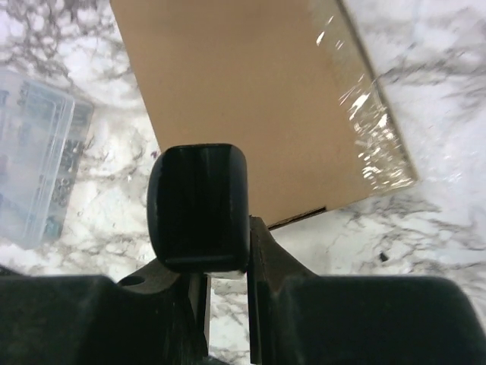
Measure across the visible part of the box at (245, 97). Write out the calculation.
Real size ≈ 18.2 cm
Endpoints: (154, 130), (365, 56)
Size in pixels = √((365 − 154)² + (130 − 56)²) = 224 px
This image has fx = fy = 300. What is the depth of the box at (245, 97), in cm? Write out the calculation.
Depth = focal length × real size ÷ size in pixels = 300 × 18.2 ÷ 224 = 24.4 cm
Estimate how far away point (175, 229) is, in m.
0.07
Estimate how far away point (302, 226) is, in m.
0.29
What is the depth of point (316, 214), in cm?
22.3
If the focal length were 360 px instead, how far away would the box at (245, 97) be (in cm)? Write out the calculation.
Depth = focal length × real size ÷ size in pixels = 360 × 18.2 ÷ 224 = 29.2 cm
